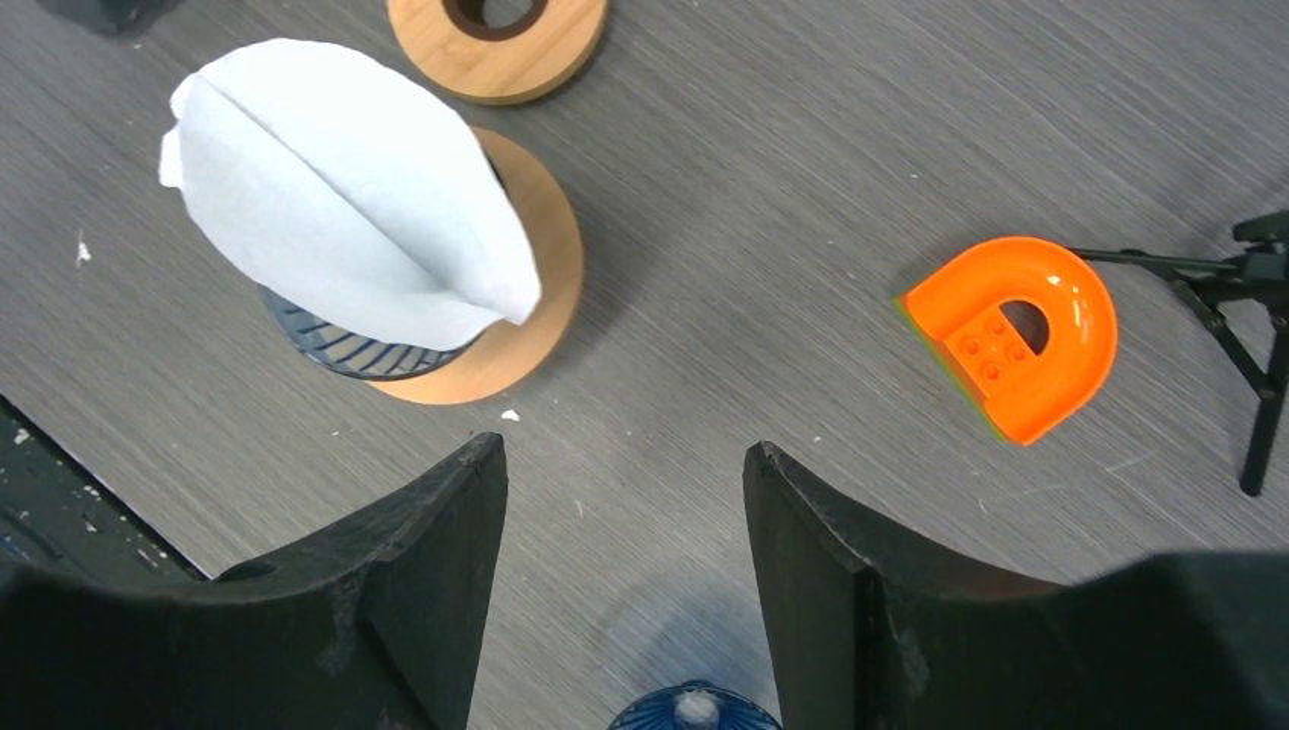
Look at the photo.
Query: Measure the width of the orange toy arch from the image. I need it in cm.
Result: 8.3 cm
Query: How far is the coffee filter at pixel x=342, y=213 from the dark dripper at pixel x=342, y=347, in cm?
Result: 6.6 cm
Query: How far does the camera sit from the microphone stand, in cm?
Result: 28.7 cm
